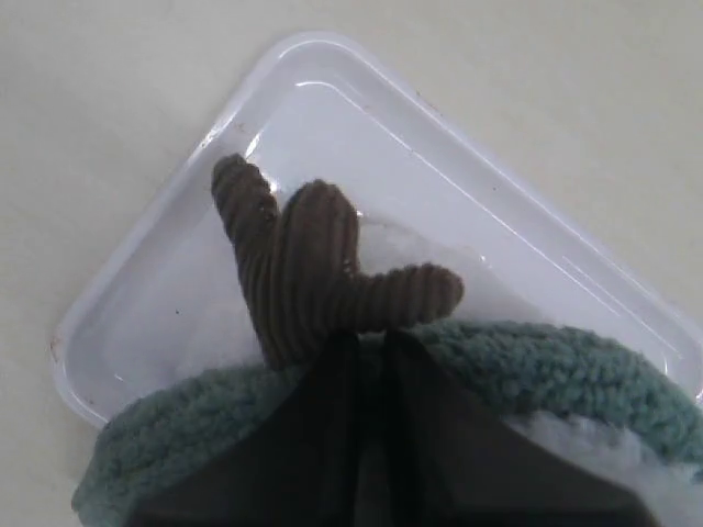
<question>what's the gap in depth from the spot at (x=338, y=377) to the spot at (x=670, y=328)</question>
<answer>roughly 0.180 metres</answer>
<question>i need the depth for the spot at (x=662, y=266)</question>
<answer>roughly 0.271 metres</answer>
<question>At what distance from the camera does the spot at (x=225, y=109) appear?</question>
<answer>roughly 0.241 metres</answer>
